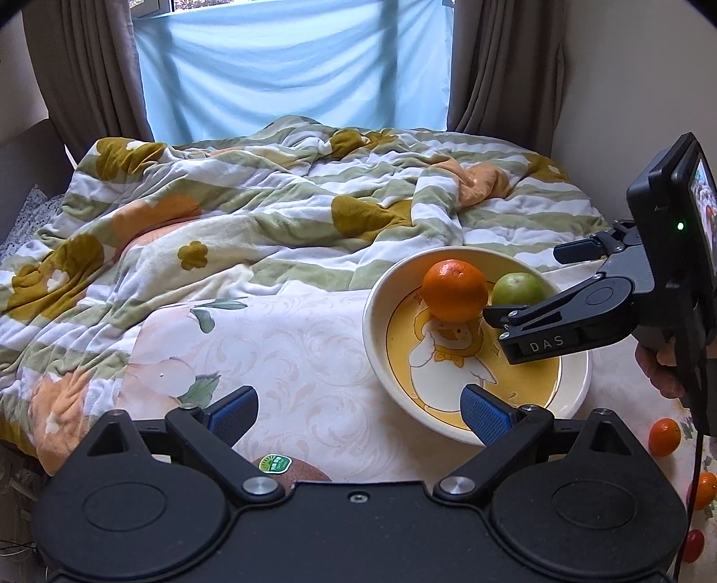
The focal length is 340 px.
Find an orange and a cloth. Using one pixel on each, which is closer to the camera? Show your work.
Orange: at (454, 290), depth ≈ 26.3 cm
Cloth: at (506, 65), depth ≈ 93.3 cm
Compare the depths: 26.3 < 93.3
Closer to the camera: orange
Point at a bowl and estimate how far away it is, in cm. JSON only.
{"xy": [424, 359], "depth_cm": 26.6}
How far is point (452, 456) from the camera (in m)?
0.217
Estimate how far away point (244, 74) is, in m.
1.037
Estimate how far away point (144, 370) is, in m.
0.261
